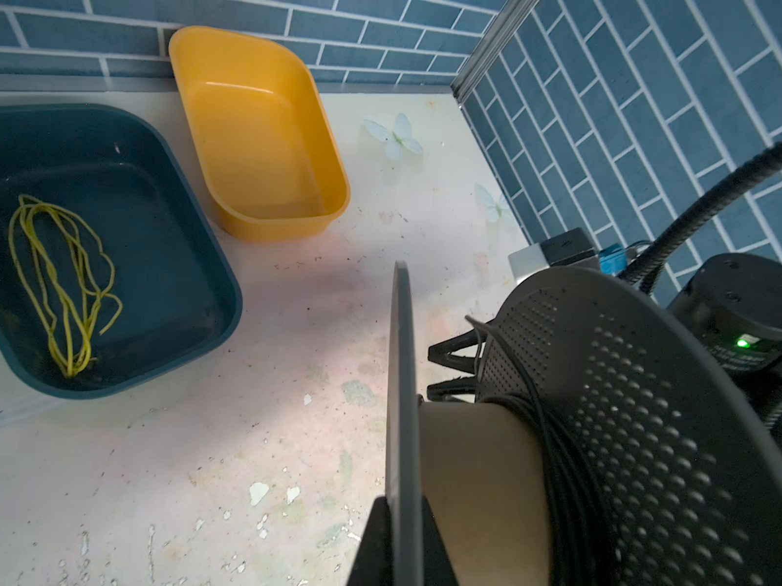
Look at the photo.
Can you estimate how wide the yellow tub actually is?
16.6 centimeters

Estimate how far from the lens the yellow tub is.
45.6 centimeters

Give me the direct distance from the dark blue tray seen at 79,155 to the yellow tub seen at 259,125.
20.3 centimeters

